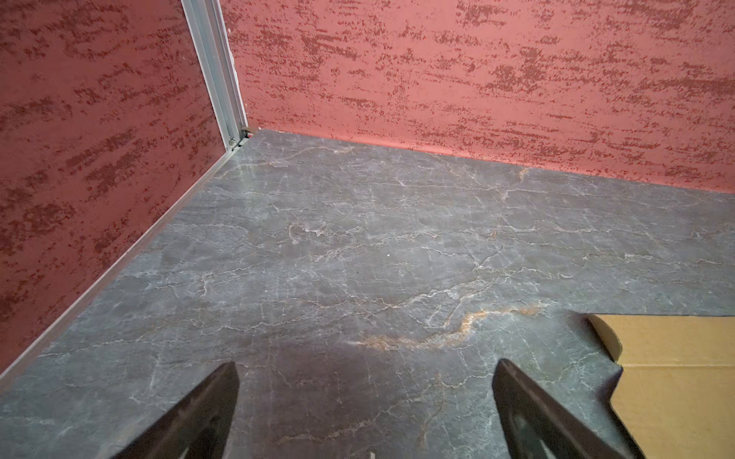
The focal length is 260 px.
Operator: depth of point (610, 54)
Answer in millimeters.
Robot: I'd say 326 mm.
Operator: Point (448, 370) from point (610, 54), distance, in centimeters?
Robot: ~41.5 cm
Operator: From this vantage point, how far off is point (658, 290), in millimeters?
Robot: 255 mm, roughly.
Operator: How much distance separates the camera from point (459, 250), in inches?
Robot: Looks like 10.8 in.
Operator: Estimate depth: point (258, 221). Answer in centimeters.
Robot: Depth: 28.2 cm.
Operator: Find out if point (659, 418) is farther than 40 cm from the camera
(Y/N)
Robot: N.
